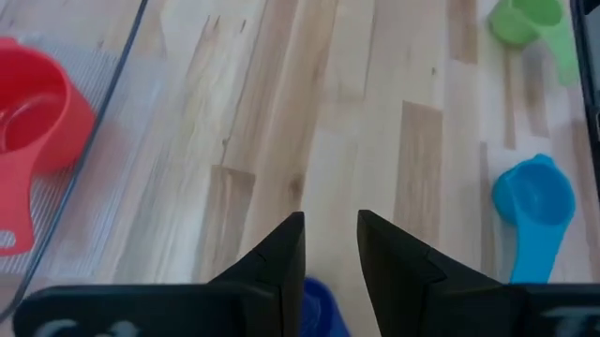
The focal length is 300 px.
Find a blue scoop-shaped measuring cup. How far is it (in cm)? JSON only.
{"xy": [532, 193], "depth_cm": 30.9}
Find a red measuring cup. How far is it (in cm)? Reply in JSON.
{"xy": [47, 115], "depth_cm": 25.3}
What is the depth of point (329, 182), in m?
0.284
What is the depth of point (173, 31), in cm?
30.4
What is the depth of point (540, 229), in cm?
26.8
